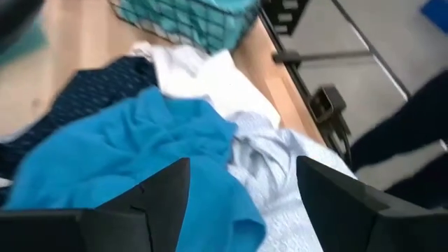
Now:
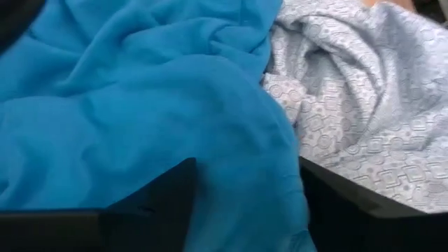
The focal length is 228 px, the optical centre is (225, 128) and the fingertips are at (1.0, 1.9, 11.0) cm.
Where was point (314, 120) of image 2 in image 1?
[254, 188]
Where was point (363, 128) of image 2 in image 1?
[279, 192]
